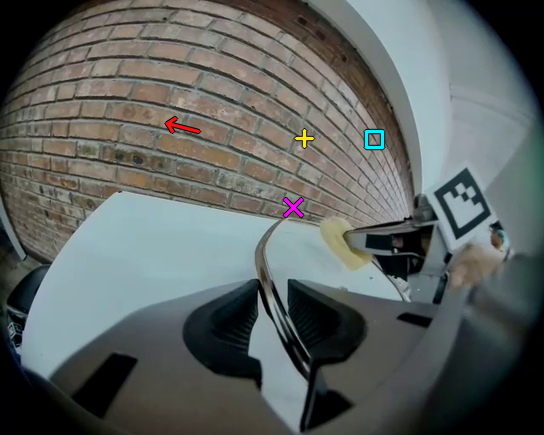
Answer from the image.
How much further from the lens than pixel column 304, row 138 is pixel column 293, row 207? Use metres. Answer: Roughly 0.145 m
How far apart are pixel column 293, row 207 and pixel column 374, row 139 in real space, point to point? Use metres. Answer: Roughly 0.538 m
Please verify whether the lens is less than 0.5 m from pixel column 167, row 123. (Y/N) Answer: Y
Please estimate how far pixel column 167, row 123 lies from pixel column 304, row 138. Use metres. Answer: Roughly 0.396 m
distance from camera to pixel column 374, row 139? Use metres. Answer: Roughly 0.471 m
